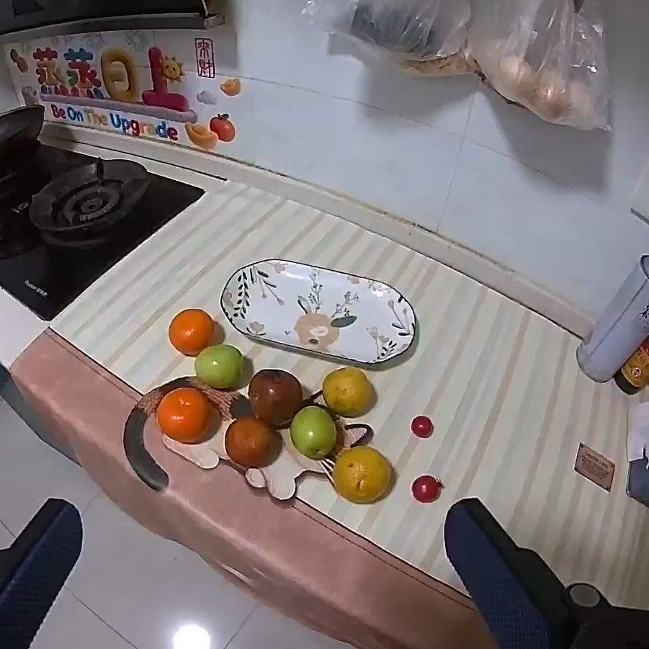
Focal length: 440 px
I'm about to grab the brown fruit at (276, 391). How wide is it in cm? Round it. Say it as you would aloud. six centimetres
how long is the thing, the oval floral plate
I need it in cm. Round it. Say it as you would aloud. twenty-eight centimetres
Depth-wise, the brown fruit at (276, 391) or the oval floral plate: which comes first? the brown fruit
